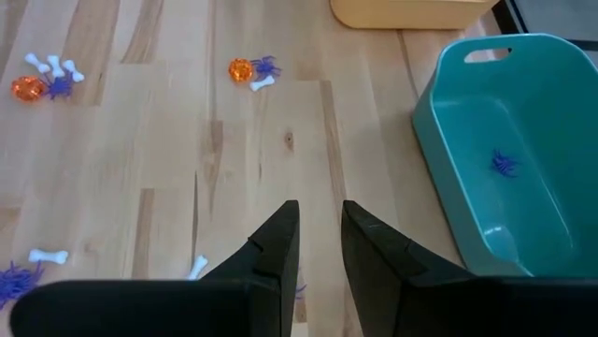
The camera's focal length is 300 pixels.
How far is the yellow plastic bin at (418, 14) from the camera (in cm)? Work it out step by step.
Real span ≈ 16.4 cm
Edges: (334, 14), (482, 14)
Span in pixels = 482 − 334 = 148 px
Distance = focal length × real span ÷ span in pixels = 300 × 16.4 ÷ 148 = 33.2 cm
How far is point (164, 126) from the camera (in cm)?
27.3
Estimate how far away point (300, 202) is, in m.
0.263
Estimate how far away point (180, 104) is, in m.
0.283
